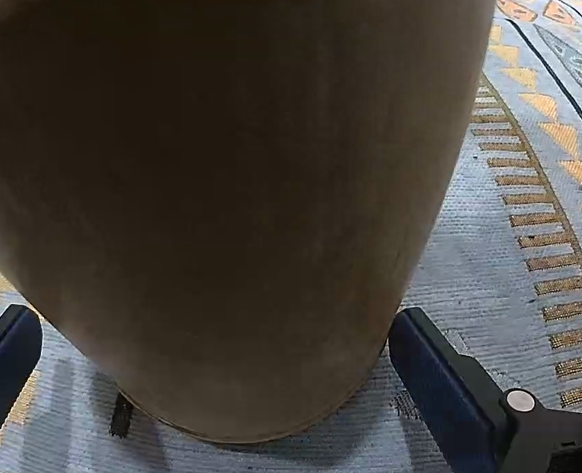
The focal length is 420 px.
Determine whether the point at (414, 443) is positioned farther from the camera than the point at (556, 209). no
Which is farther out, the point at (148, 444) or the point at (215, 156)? the point at (148, 444)
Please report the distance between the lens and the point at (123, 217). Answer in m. approximately 0.048 m
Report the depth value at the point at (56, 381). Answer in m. approximately 0.130 m
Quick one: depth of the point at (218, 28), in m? approximately 0.033 m
